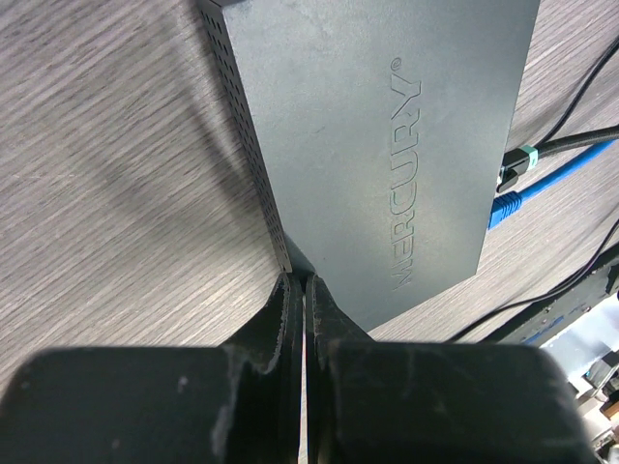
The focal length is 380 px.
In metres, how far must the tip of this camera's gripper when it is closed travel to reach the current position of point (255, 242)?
0.03

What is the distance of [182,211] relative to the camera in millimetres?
135

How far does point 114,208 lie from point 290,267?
2.46 inches

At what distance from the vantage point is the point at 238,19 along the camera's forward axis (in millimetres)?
83

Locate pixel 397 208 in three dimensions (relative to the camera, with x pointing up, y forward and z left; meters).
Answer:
(0.010, 0.143, -0.033)

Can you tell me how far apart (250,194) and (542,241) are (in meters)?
0.25

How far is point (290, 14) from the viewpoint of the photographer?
8.7 centimetres

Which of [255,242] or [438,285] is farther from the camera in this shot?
[438,285]

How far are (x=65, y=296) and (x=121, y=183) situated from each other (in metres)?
0.05

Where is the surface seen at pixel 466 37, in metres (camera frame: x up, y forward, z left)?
(0.058, 0.111, -0.046)

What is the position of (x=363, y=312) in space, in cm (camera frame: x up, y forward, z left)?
(-3.7, 17.8, -2.5)

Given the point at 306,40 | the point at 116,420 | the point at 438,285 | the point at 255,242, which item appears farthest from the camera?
the point at 438,285

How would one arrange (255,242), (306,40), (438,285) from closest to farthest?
1. (306,40)
2. (255,242)
3. (438,285)

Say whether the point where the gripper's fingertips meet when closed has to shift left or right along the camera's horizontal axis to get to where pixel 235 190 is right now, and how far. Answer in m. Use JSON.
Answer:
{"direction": "left", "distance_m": 0.024}

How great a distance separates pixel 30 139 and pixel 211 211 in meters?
0.06

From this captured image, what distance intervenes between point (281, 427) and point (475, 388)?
3.9 cm

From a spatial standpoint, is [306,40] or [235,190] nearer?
[306,40]

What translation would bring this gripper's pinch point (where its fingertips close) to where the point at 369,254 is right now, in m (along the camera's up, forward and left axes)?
(0.010, 0.004, -0.027)

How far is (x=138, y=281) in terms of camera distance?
0.14 m

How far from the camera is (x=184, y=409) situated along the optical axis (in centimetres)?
3.1

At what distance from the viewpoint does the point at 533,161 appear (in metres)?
0.19

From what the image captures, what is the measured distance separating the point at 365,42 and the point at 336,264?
79 mm

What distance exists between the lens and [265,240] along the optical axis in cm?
16.2

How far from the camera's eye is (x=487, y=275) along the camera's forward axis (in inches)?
11.28

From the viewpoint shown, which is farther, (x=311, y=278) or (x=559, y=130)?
(x=559, y=130)

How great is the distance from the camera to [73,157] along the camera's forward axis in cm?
10.8

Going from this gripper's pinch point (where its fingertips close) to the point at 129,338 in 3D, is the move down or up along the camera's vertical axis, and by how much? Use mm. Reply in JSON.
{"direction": "down", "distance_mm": 26}
